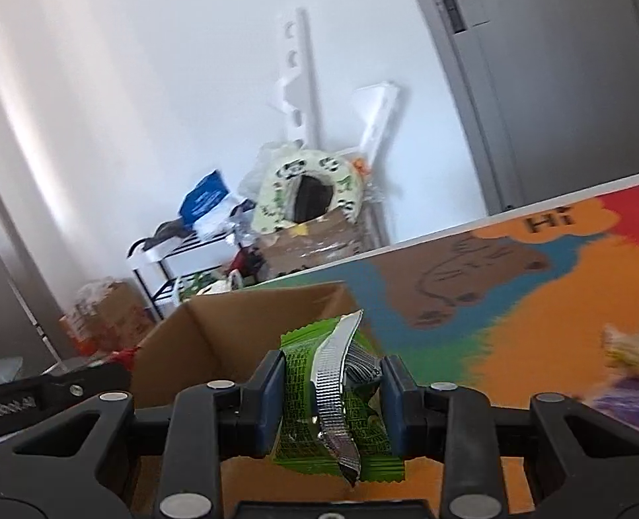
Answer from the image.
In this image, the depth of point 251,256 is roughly 6.9 feet.
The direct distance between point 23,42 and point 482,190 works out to 7.7 feet.
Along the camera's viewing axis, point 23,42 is 6.7 feet out.
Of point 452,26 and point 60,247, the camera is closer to point 452,26.
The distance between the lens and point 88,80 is 6.8 feet.
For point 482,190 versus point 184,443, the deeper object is point 482,190.
